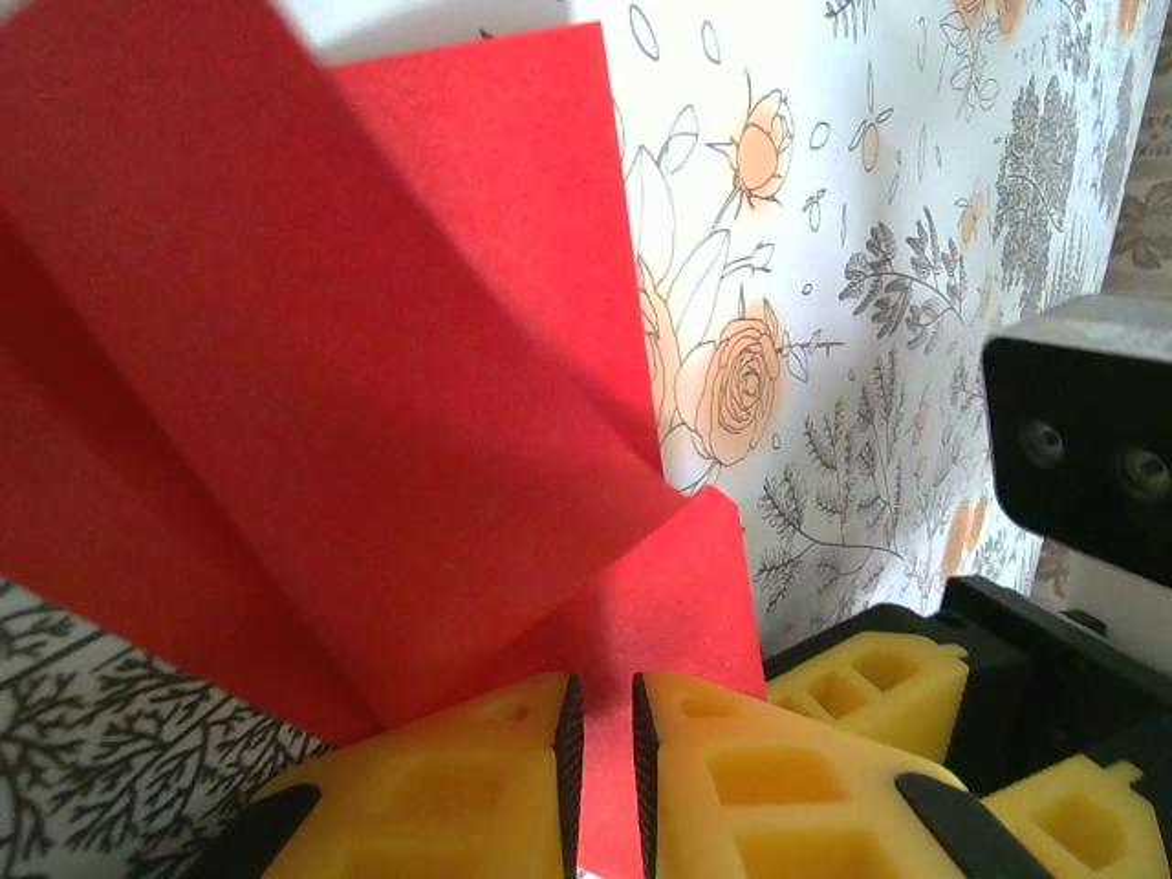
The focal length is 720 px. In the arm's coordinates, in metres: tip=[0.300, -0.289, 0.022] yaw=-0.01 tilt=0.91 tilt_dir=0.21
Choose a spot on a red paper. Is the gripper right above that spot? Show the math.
Red paper: at (336, 458)
Spot straight below the gripper: (589, 693)
Gap right in the picture ≈ -0.030 m
Gap up in the picture ≈ 0.040 m
Picture right, in the arm's axes = (cos(yaw), sin(yaw)) = (cos(-0.01), sin(-0.01)) = (1.000, -0.010)
Picture up, in the arm's axes = (-sin(yaw), cos(yaw)) = (0.010, 1.000)
Move = gap right × picture right + gap up × picture up = -0.030 × (1.000, -0.010) + 0.040 × (0.010, 1.000) = (-0.030, 0.040) m
New position = tip + move = (0.300, -0.289) + (-0.030, 0.040) = (0.270, -0.249) m
Distance to move = √((-0.030)² + 0.040²) = 0.050 m
Lined up (within 0.02 m)? 0.050 ≥ 0.02, so no
